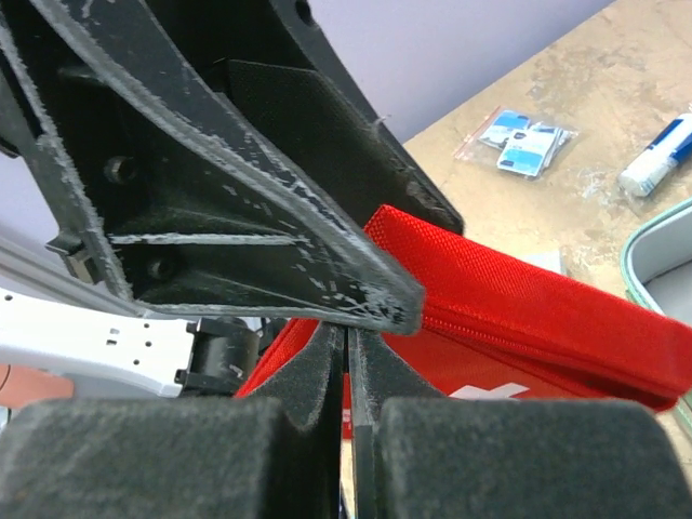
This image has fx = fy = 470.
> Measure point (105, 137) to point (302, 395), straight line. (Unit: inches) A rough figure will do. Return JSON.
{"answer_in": 3}
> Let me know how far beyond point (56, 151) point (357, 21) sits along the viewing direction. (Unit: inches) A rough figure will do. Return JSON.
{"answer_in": 18}
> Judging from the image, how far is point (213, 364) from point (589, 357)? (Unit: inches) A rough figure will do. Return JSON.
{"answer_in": 14}
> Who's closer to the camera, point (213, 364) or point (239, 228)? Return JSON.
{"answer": "point (239, 228)"}
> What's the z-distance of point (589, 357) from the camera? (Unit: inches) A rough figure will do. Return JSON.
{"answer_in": 6}
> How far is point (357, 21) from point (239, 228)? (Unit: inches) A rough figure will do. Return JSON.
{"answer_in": 20}
